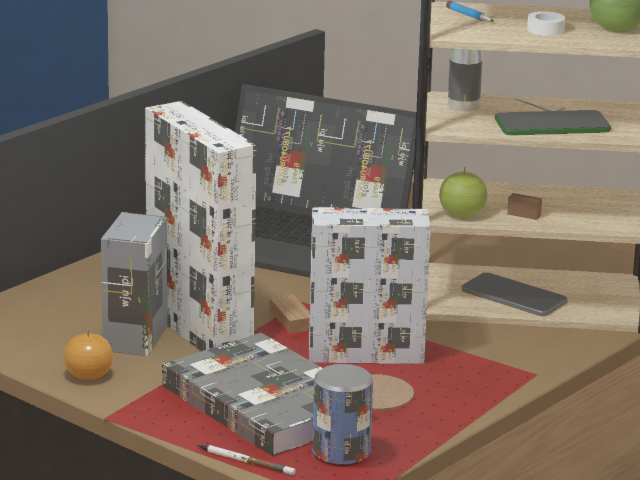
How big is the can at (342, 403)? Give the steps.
Actual size ≈ 12.7 cm
Opposite edges: (340, 465), (344, 364)
Size in pixels = √((344 − 340)² + (465 − 364)²) = 101 px
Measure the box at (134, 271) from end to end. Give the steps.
Actual size ≈ 19.5 cm
Opposite edges: (134, 213), (134, 354)
Size in pixels = 354 − 213 = 141 px
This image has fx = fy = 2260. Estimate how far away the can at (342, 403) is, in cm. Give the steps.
Depth = focal length × actual size / size in pixels = 2260 × 12.7 / 101 = 284.2 cm
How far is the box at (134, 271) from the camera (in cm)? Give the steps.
Depth = focal length × actual size / size in pixels = 2260 × 19.5 / 141 = 312.6 cm
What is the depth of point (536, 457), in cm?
463.9
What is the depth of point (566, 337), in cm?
320.0
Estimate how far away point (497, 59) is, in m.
5.637
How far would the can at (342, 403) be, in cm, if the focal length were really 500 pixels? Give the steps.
Depth = focal length × actual size / size in pixels = 500 × 12.7 / 101 = 62.9 cm
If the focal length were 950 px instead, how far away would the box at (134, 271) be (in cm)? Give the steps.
Depth = focal length × actual size / size in pixels = 950 × 19.5 / 141 = 131.4 cm
